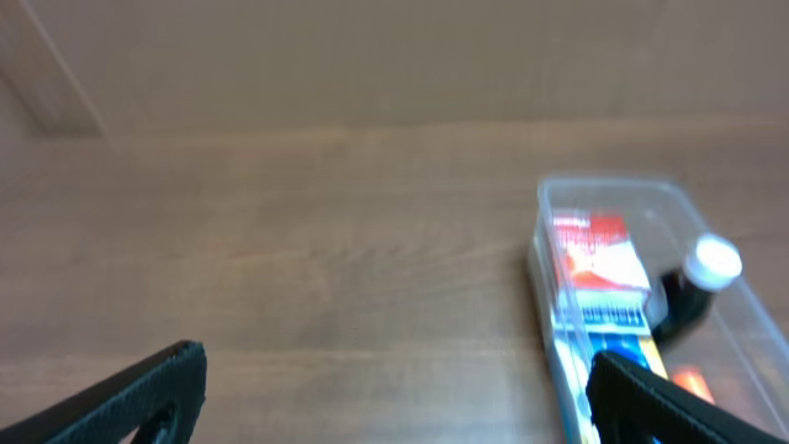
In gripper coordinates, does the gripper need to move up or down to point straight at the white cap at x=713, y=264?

Move down.

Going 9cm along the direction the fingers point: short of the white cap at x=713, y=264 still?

Yes.

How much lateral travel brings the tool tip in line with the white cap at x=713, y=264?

23.4cm to the right or so.

